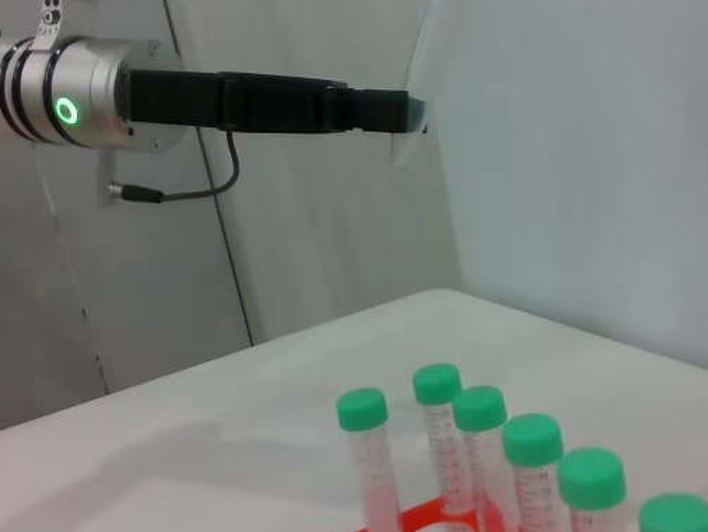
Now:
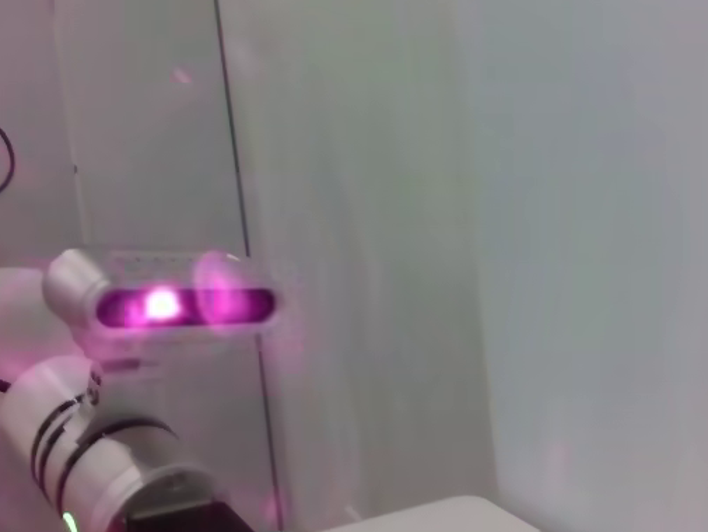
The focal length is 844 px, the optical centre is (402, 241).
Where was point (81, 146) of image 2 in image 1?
out of view
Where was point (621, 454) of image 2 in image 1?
[578, 216]
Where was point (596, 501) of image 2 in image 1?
[557, 267]
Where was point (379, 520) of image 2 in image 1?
[353, 315]
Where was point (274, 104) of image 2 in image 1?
out of view
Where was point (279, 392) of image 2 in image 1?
[240, 242]
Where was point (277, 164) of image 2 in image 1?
[208, 5]
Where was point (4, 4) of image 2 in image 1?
out of view
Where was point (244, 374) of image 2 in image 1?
[203, 229]
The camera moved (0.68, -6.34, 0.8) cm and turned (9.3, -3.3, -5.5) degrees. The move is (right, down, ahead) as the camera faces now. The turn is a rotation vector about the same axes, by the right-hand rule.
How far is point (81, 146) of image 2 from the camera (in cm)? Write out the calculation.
Match in image 1: out of view, so can't triangulate
Depth ≈ 205.3 cm
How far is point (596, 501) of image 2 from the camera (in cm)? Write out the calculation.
Match in image 1: (557, 267)
Lens distortion: small
Without the rotation = (557, 267) rotated by (-9.3, 3.3, 5.5) degrees = (601, 425)
Disparity in y = 425 − 501 = -76 px
Pixels from centre = 425 − 241 = 184 px
Depth = (focal length × move down − pixels from centre × move ahead) ÷ disparity = (844 × (-6.34) − 184 × 0.8) ÷ (-76) = (-5350.96 − 147.2) ÷ (-76) = -5498.16 ÷ (-76) = 72.3 cm
